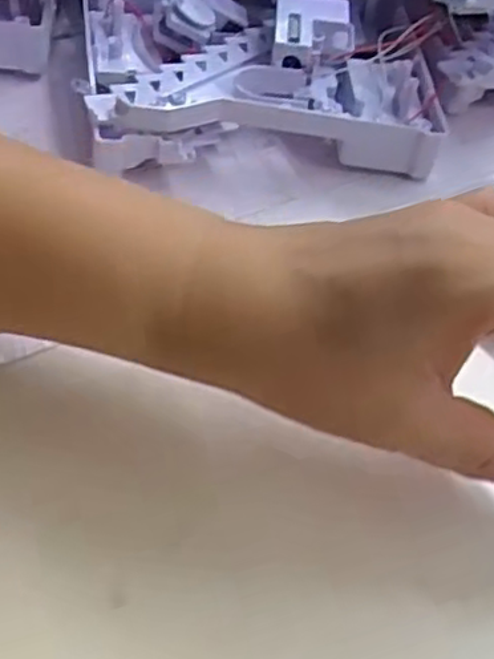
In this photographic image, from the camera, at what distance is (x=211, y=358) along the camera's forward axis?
22.5 centimetres

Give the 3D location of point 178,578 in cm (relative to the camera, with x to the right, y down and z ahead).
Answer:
(-2.0, 7.4, 25.0)

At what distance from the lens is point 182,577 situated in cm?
25.0

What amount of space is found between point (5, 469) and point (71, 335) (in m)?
0.057

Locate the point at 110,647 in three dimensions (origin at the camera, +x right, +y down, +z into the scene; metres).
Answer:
(-0.038, 0.088, 0.236)

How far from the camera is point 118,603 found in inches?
9.60

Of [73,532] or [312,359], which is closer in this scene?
[312,359]

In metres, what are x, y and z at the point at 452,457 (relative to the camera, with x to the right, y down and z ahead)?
(0.056, 0.035, 0.222)

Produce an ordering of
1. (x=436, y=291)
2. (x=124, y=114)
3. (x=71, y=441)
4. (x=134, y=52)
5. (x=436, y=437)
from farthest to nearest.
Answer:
1. (x=134, y=52)
2. (x=124, y=114)
3. (x=71, y=441)
4. (x=436, y=437)
5. (x=436, y=291)

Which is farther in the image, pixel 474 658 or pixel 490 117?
pixel 490 117

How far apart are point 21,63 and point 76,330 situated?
228 millimetres

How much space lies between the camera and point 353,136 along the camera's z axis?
1.186ft

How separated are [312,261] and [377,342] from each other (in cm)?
2.9

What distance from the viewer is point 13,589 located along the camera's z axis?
24.6 centimetres

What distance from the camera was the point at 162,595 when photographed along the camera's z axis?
24.6 centimetres

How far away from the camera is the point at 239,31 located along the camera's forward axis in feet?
1.349

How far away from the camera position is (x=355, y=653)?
0.236 meters

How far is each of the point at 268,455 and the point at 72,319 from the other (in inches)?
3.19

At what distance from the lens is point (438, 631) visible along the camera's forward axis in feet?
0.788

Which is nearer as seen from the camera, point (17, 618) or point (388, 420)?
point (388, 420)

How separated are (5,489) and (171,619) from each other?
0.068m

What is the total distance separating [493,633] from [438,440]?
0.211 ft

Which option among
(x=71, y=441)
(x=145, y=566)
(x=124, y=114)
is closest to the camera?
(x=145, y=566)
